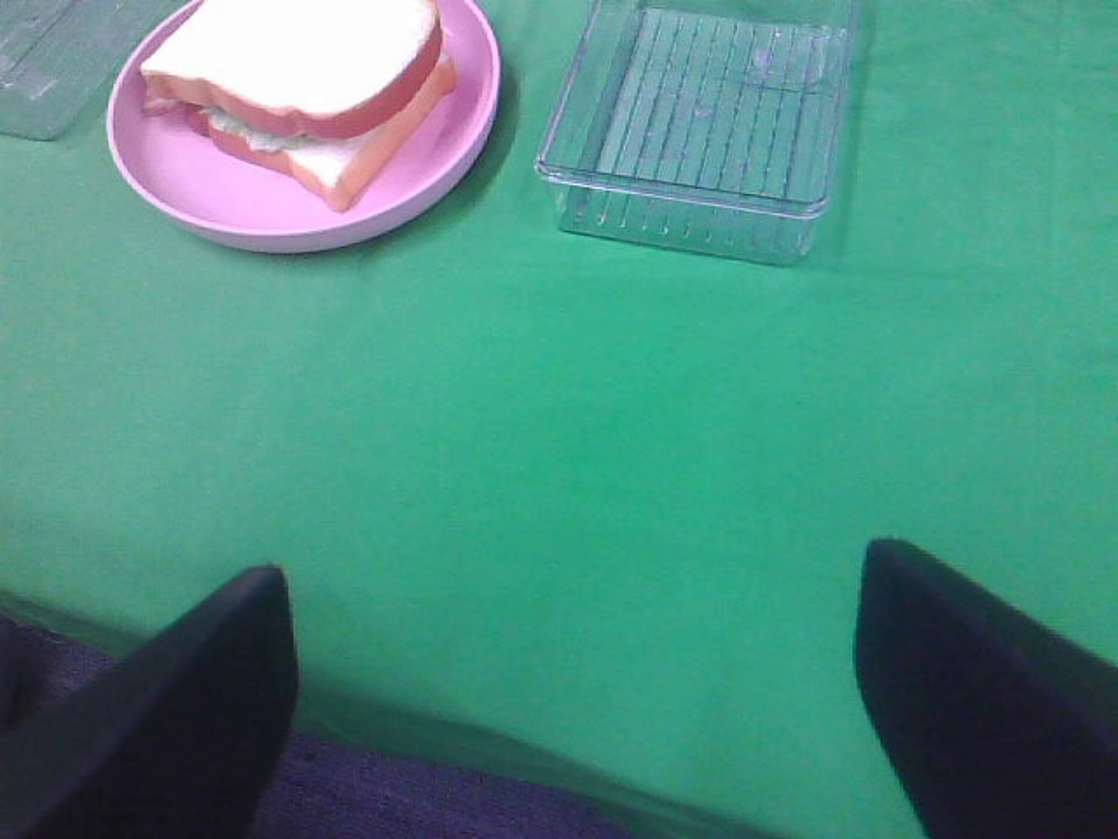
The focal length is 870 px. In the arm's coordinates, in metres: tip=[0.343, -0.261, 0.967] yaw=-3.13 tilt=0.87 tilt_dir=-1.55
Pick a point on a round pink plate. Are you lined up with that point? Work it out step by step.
Round pink plate: at (194, 194)
Where the gripper would land if lowered straight down: (551, 780)
Gap right in the picture: about -0.178 m
Gap up in the picture: about 0.265 m
Picture right, in the arm's axes = (cos(yaw), sin(yaw)) = (cos(-3.13), sin(-3.13)) = (-1.000, -0.012)
Picture up, in the arm's axes = (-sin(yaw), cos(yaw)) = (0.012, -1.000)
Move = gap right * picture right + gap up * picture up = -0.178 * (-1.000, -0.012) + 0.265 * (0.012, -1.000) = (0.181, -0.263) m
New position = tip + move = (0.343, -0.261) + (0.181, -0.263) = (0.524, -0.524) m
Length of the move = sqrt(0.181^2 + (-0.263)^2) = 0.319 m
Lined up (within 0.02 m)? 0.319 >= 0.02, so no
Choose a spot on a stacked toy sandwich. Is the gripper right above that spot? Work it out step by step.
Stacked toy sandwich: at (299, 90)
Where the gripper would land if lowered straight down: (551, 780)
Gap right in the picture: about -0.127 m
Gap up in the picture: about 0.315 m
Picture right, in the arm's axes = (cos(yaw), sin(yaw)) = (cos(-3.13), sin(-3.13)) = (-1.000, -0.012)
Picture up, in the arm's axes = (-sin(yaw), cos(yaw)) = (0.012, -1.000)
Move = gap right * picture right + gap up * picture up = -0.127 * (-1.000, -0.012) + 0.315 * (0.012, -1.000) = (0.131, -0.313) m
New position = tip + move = (0.343, -0.261) + (0.131, -0.313) = (0.474, -0.574) m
Length of the move = sqrt(0.131^2 + (-0.313)^2) = 0.339 m
Lined up (within 0.02 m)? 0.339 >= 0.02, so no
